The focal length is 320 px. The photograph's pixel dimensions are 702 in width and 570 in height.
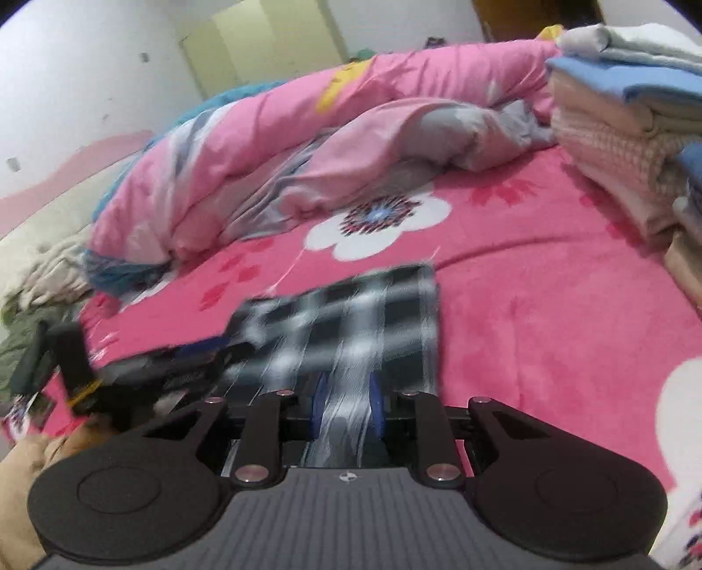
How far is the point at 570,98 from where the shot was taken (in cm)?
27.2

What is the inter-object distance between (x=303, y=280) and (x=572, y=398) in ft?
1.135

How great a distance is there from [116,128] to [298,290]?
5.525 feet

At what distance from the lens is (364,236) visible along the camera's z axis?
0.465 m

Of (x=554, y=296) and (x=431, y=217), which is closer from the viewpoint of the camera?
(x=554, y=296)

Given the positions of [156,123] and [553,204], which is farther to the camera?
[156,123]

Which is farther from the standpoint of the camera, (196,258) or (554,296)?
(196,258)

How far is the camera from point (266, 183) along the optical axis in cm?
58.0

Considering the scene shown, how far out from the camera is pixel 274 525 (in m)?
0.042

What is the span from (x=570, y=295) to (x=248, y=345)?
0.284 metres

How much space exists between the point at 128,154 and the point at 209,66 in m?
1.020

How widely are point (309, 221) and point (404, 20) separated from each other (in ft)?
7.217

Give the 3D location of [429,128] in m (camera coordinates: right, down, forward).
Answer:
(0.125, -0.257, 0.438)

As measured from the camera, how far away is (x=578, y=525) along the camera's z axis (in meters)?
0.033

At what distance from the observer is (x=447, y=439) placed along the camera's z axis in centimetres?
6.6

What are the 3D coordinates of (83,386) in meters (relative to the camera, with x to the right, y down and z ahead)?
(-0.188, 0.063, 0.169)

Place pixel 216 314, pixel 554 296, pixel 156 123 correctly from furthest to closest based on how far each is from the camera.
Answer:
1. pixel 156 123
2. pixel 216 314
3. pixel 554 296

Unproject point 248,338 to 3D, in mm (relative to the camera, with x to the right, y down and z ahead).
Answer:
(-94, 39, 299)

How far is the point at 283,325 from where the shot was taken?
0.291m

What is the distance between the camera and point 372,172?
50.9 cm

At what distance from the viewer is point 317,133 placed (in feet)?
1.795

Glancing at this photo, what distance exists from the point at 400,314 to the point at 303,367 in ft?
0.261

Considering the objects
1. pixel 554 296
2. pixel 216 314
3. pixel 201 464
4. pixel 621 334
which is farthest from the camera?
pixel 216 314
